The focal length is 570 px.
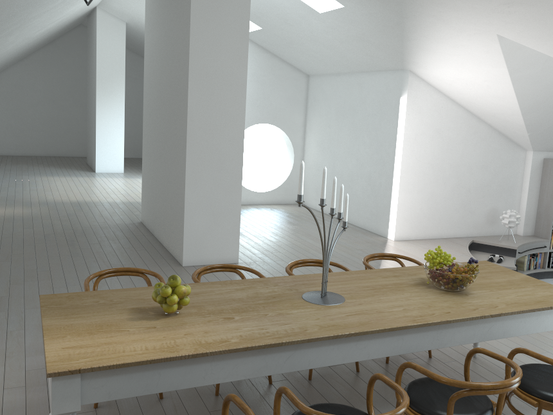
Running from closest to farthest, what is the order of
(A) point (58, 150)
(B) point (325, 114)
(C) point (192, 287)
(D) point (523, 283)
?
(C) point (192, 287) < (D) point (523, 283) < (B) point (325, 114) < (A) point (58, 150)

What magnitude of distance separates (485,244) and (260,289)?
655cm

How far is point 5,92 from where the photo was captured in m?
17.4

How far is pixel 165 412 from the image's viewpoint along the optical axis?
11.9ft

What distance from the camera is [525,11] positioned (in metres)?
5.35

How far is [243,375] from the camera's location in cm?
279

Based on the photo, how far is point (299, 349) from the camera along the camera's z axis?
9.51 ft

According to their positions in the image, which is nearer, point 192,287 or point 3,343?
point 192,287

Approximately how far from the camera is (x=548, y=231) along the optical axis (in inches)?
377

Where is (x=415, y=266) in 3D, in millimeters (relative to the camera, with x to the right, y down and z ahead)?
(1064, 452, 4325)

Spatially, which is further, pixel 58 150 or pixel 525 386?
pixel 58 150

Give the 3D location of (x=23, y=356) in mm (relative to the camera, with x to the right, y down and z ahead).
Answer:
(-1868, 1102, 4300)

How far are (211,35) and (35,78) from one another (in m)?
13.1

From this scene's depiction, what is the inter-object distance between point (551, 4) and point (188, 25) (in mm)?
3768

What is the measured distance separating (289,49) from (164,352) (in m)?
8.39

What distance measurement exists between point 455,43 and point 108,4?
9.40m

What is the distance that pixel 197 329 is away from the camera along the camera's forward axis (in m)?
2.91

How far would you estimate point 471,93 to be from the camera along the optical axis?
8.18 metres

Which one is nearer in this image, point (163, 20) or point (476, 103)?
point (163, 20)

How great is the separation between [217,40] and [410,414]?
489 centimetres

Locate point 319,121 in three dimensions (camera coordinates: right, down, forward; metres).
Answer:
(0.84, -1.66, 11.02)

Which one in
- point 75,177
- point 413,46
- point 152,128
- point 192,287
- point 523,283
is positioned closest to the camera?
point 192,287

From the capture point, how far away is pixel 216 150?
6758 mm
